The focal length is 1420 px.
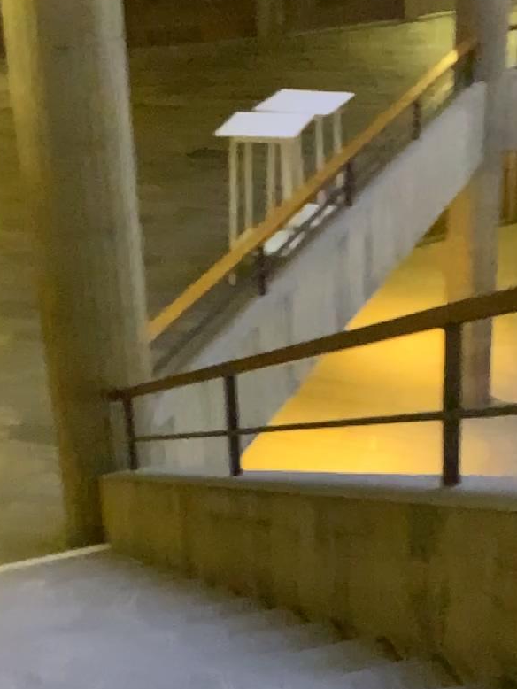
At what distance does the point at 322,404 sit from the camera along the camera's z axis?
4.16 m

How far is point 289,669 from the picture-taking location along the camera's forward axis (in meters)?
3.51

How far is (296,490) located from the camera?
4.15 m

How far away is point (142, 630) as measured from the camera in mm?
4424

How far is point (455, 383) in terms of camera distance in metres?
3.28
